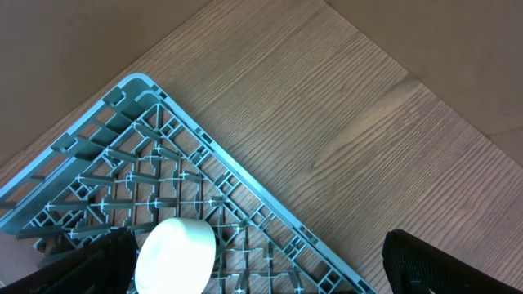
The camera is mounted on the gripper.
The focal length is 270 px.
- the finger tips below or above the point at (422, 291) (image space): above
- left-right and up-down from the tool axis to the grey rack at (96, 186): 27.4 cm left, 17.4 cm down
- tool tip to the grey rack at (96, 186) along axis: 29.9 cm
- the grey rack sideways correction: 27.4 cm left
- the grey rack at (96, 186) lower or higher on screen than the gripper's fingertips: higher
